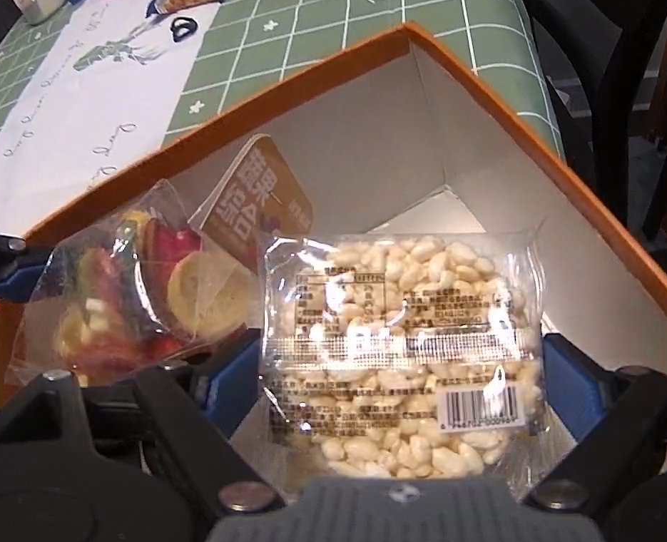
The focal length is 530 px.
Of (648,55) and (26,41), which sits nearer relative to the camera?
(648,55)

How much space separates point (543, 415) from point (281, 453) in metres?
0.07

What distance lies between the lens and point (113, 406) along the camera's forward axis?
86mm

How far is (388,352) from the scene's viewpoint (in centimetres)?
13.5

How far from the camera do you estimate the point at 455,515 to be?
54 mm

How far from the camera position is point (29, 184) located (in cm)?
45.6

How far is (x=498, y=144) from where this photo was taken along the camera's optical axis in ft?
0.60

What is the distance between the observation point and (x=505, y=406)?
0.409 feet

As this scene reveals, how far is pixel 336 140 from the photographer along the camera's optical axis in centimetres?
23.7

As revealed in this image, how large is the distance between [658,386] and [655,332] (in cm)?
6.2

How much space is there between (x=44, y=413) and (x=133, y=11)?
0.64m

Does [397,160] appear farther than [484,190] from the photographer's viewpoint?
Yes

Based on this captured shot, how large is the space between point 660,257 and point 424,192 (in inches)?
34.71

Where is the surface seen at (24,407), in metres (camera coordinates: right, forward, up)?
(-0.053, 0.079, -0.024)

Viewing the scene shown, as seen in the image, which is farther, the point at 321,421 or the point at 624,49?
the point at 624,49

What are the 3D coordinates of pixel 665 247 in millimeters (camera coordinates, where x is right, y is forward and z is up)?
(668, 939, 35)

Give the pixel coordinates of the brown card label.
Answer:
(264,207)

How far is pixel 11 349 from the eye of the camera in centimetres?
19.3
